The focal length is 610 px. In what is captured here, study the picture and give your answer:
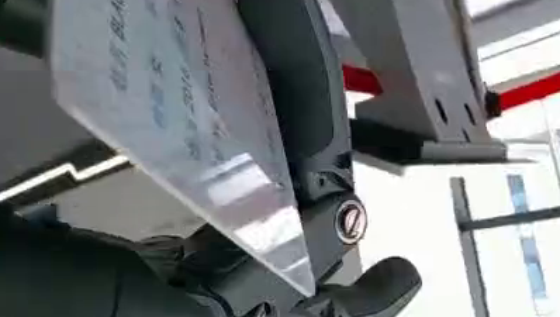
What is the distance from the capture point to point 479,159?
1.16 m

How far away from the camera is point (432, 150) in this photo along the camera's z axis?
3.525 ft

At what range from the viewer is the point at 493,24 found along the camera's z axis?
145.04 inches

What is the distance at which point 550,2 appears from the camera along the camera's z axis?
3408 millimetres

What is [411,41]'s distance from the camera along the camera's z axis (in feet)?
3.86

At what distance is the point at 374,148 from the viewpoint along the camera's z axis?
1.08 m

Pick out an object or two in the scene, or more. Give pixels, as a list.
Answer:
- pale printed card (163, 61)

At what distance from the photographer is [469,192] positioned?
14.275 ft

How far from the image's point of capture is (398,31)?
1169 millimetres
